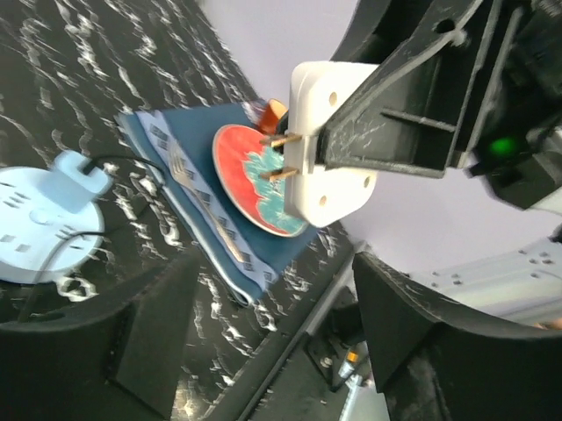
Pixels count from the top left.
Input: Check whether the plug seen at [68, 188] lies right of the TCP.
Output: nope
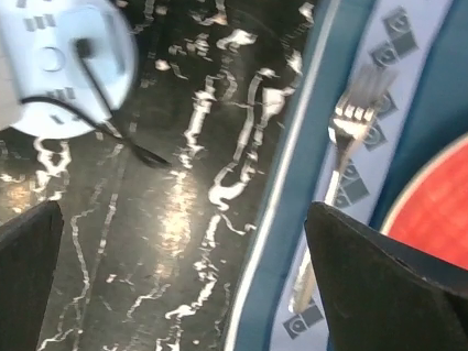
Input: Check whether the round pale blue socket hub seen at [45, 11] lies right of the TCP.
Output: nope
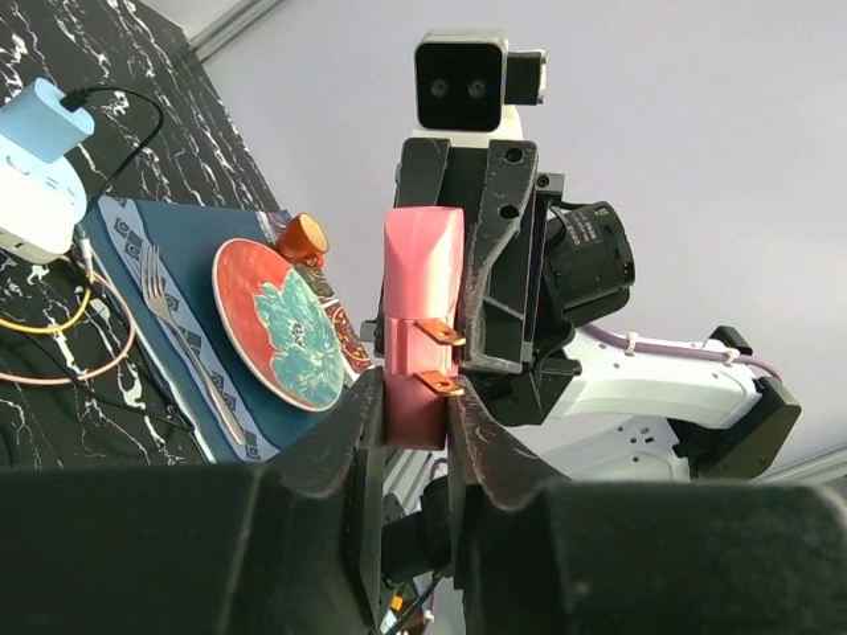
Input: Check whether the fork seen at [151, 263] lies right of the TCP.
Output: nope
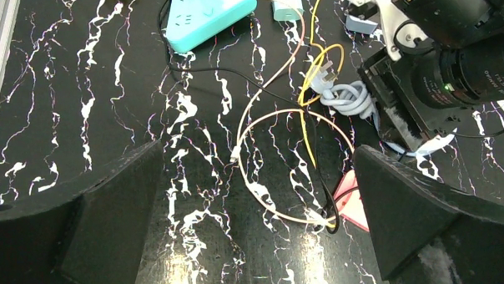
Input: Check whether the plug seen at [324, 79] lies right of the TCP.
Output: yep
